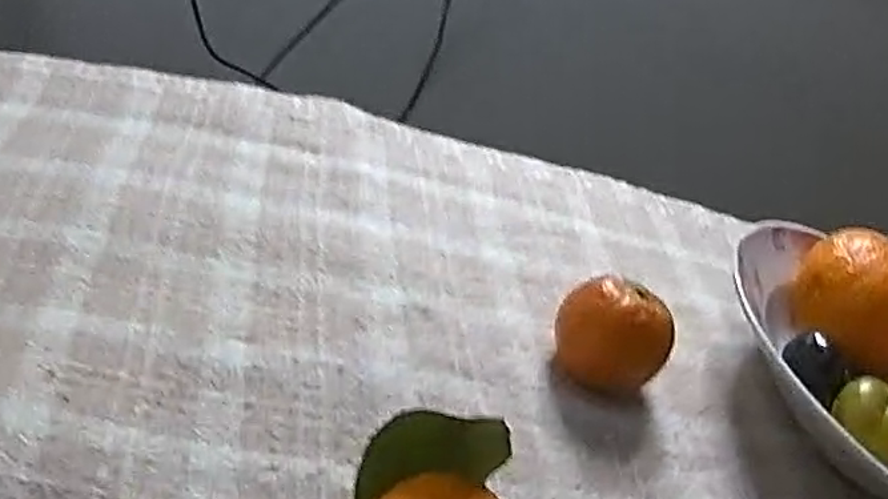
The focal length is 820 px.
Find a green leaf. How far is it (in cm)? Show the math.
Position in the image: (417, 442)
Edges: (357, 474), (507, 428)
Size in the image = √((507 - 357)² + (474 - 428)²) = 157 px
True size ≈ 3.6 cm
Depth = focal length × true size / size in the image = 820 × 3.6 / 157 = 18.8 cm
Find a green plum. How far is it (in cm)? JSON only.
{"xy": [868, 406], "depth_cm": 24.6}
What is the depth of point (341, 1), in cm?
57.0
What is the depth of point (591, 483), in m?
0.231
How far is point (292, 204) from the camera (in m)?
0.291
